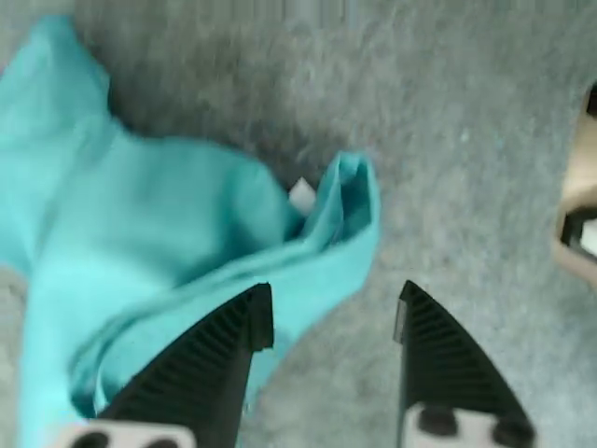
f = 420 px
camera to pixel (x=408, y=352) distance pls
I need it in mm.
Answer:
about 99 mm
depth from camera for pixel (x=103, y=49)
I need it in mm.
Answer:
about 180 mm
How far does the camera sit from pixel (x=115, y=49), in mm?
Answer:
about 180 mm
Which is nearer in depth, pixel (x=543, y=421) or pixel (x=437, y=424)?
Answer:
pixel (x=437, y=424)
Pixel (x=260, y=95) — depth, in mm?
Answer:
about 180 mm
